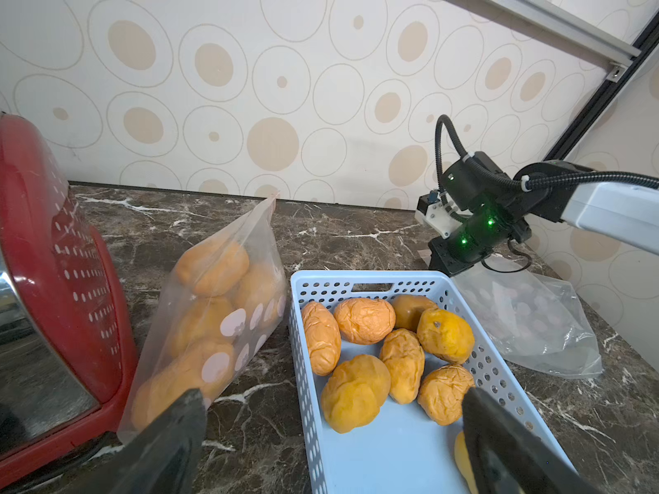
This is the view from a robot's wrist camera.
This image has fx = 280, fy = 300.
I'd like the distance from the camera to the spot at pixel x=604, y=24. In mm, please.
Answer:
568
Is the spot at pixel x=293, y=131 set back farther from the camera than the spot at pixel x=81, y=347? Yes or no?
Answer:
Yes.
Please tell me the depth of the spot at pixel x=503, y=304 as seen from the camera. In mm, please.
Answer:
555
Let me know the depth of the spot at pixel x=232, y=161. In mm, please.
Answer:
563
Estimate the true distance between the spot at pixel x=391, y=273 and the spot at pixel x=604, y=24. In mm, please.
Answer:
696
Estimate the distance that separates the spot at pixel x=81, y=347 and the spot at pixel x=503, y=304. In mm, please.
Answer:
638
